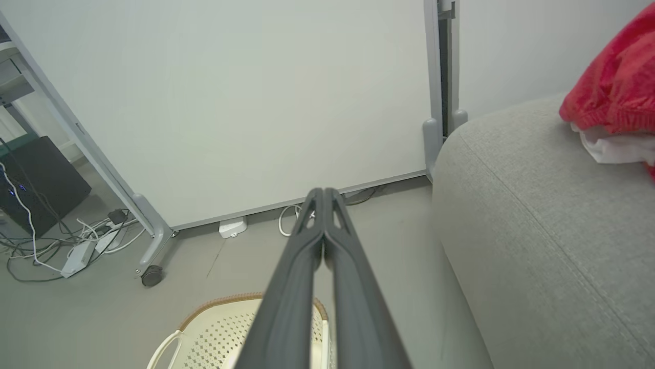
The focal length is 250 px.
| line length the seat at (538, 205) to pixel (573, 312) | 100 mm. |
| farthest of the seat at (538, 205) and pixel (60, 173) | Pixel (60, 173). |
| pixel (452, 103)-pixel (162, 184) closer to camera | Pixel (452, 103). |
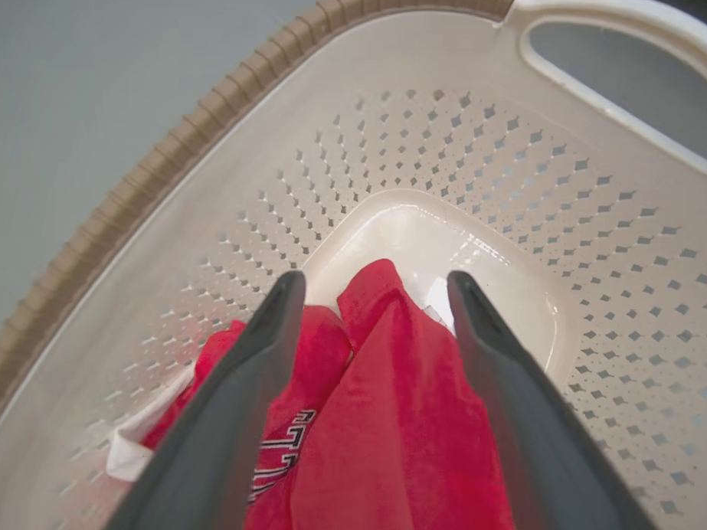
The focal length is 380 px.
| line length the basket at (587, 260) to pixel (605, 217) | 37 mm. |
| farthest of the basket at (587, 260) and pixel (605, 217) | The basket at (587, 260). |
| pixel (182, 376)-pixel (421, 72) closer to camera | Pixel (421, 72). |
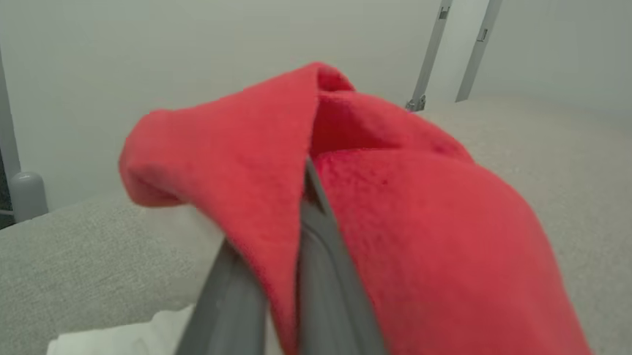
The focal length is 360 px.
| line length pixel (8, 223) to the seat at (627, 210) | 741 mm. |
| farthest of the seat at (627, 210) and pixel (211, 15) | Pixel (211, 15). |
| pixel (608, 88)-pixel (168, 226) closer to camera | Pixel (168, 226). |
